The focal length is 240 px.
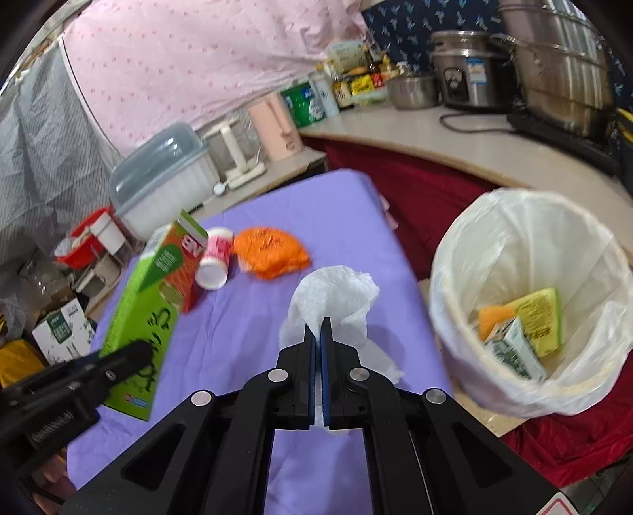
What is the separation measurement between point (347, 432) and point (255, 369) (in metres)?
0.115

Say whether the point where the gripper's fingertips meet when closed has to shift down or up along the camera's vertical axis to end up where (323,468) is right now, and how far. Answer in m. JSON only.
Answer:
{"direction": "down", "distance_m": 0.125}

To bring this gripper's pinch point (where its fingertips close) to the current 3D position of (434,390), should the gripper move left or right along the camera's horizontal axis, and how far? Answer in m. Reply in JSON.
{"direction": "right", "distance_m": 0.036}

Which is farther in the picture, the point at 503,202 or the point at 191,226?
the point at 503,202

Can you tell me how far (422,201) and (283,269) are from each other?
457 millimetres

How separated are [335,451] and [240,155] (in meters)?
0.784

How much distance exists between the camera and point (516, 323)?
0.752 feet

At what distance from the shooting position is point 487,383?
0.146 meters

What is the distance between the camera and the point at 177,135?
64.6 cm

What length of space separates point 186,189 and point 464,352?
0.819 metres

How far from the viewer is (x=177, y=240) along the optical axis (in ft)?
0.558

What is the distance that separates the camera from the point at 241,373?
0.235 m

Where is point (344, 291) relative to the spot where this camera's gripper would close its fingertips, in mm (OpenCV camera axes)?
(14, -22, 8)

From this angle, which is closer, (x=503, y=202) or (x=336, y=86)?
(x=503, y=202)

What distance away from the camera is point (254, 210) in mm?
504

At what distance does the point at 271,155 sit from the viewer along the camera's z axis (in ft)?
2.676

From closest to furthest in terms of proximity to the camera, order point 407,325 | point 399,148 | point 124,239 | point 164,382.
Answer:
1. point 407,325
2. point 164,382
3. point 399,148
4. point 124,239

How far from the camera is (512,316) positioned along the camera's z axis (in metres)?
0.264

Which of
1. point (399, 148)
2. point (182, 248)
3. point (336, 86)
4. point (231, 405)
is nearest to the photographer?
point (231, 405)

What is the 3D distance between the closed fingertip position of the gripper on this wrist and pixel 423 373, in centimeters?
11.8

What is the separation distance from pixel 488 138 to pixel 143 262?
0.579m

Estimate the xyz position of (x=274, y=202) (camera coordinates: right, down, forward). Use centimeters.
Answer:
(-9.2, -13.3, 49.7)

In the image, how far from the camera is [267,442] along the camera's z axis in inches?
2.07

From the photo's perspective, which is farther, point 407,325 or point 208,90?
point 208,90

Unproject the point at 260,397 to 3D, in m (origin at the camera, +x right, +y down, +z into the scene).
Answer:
(-0.017, 0.040, 0.065)

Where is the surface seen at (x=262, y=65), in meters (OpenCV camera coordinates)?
(-0.230, -0.819, 0.737)

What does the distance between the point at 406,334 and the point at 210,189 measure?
75.9cm
